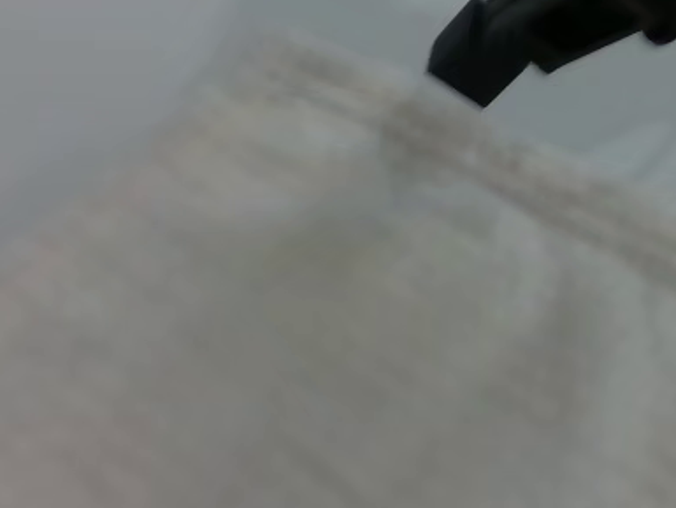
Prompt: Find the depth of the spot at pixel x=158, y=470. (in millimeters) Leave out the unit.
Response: 252

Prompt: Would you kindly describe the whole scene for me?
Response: A pale, greyish-beige surface that looks like fabric fills most of the view, with a slightly darker band running diagonally near its upper right edge. A black, angular object, possibly part of the gripper, reaches in from the top right corner. The background is a plain light grey, and the whole picture is quite blurry.

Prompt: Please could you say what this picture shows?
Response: It shows a blurry close-up of a pale, fabric-like material against a light grey background, with a black angular object at the top right.

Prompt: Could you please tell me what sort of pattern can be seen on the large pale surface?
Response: Faint, blurry streaks

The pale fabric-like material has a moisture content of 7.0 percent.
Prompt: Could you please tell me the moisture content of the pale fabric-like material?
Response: 7.0 percent

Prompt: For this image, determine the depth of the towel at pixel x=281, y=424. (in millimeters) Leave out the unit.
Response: 263

